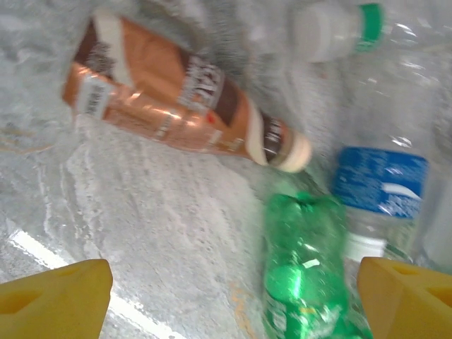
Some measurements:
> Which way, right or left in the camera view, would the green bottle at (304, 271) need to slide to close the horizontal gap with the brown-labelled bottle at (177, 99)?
left
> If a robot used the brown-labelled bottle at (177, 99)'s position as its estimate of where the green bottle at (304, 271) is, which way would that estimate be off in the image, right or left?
left
